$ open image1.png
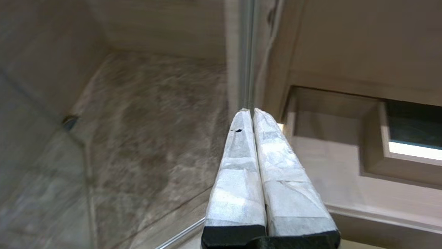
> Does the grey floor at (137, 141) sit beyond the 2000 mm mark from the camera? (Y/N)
N
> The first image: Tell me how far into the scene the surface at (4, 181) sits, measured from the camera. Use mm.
Around 901 mm
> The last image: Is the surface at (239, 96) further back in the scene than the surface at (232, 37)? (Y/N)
Y
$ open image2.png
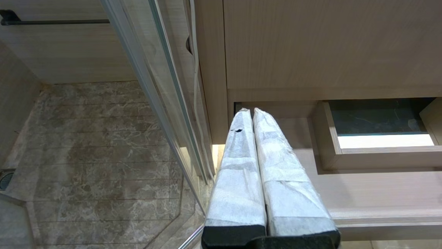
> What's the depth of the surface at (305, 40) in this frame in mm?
Around 493 mm
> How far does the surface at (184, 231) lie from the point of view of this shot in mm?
Around 844 mm
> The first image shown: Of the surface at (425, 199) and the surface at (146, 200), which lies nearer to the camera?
The surface at (425, 199)
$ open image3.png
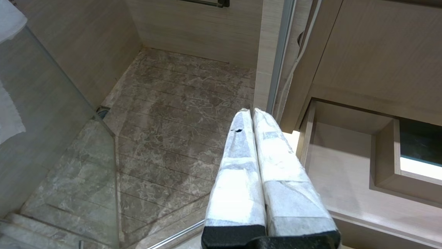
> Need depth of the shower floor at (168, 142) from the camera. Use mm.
Around 1101 mm
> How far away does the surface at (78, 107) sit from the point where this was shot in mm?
Around 849 mm
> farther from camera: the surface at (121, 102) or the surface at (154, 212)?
The surface at (121, 102)
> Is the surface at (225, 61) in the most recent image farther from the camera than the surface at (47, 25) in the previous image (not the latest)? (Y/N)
Y
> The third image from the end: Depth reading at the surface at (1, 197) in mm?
Around 895 mm
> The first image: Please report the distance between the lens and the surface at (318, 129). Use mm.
Around 799 mm
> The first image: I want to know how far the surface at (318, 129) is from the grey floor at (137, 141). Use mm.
Around 700 mm
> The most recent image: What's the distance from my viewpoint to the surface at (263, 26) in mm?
Around 532 mm
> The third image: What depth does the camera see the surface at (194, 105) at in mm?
Around 1209 mm
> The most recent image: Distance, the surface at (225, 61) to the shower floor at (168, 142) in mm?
Around 548 mm
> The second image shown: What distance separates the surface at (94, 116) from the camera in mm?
Around 1117 mm
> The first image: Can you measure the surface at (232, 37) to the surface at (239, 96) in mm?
Around 168 mm
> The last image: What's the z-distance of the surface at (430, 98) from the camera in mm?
Around 608 mm
